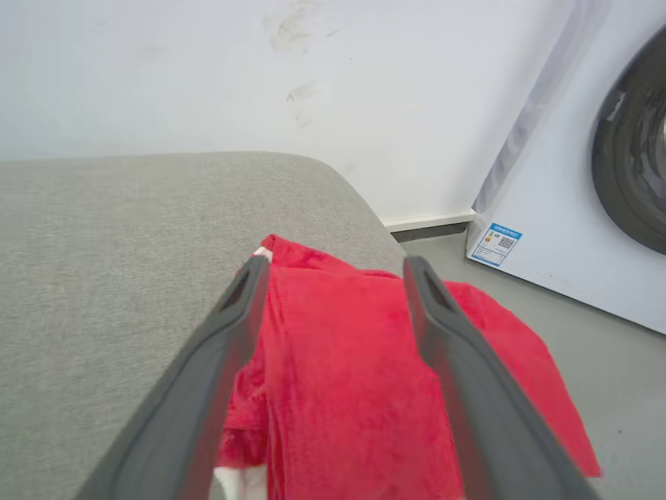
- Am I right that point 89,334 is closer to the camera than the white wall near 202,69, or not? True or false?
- True.
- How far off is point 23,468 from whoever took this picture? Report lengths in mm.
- 136 mm or so.
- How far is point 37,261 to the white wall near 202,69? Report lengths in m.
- That's roughly 0.351 m.
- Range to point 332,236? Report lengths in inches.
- It's about 12.0 in away.
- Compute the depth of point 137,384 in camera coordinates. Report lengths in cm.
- Looks like 17.2 cm.
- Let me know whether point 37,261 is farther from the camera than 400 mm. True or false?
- False.
